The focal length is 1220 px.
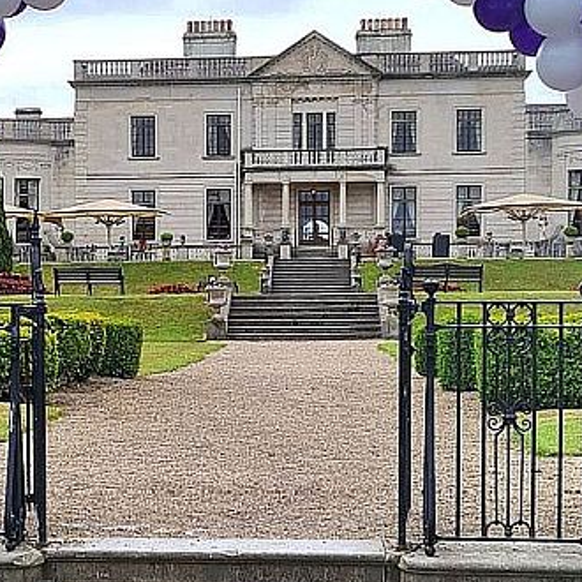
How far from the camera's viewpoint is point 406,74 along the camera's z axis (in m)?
49.9

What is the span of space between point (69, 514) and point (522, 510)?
2761mm

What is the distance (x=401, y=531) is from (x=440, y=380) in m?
9.84

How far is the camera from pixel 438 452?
10.1 m

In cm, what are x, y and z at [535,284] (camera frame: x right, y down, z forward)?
(673, -18, 3377)

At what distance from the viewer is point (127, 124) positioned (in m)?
50.9

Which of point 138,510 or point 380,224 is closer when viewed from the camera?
point 138,510

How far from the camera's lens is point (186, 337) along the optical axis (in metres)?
25.8

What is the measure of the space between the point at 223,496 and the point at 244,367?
35.6 ft

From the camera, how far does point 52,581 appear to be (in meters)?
5.78

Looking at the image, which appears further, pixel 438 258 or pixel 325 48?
pixel 325 48

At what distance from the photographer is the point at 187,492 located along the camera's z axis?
809 centimetres

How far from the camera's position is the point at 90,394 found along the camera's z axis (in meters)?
14.8

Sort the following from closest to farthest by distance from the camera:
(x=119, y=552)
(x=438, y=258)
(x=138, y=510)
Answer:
(x=119, y=552) < (x=138, y=510) < (x=438, y=258)

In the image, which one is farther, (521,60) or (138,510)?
(521,60)

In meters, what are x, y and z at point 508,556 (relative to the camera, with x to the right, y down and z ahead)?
(1.01, 1.23, 5.77)

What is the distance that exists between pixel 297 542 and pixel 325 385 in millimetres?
10144

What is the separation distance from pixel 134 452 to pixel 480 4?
5055 mm

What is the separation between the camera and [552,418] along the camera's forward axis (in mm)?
12979

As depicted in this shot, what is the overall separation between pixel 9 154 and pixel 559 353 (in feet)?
156

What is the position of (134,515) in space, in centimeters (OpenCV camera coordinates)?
(-93, 134, 729)

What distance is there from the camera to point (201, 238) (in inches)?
1989

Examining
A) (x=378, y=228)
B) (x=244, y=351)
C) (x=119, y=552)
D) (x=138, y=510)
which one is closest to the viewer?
(x=119, y=552)
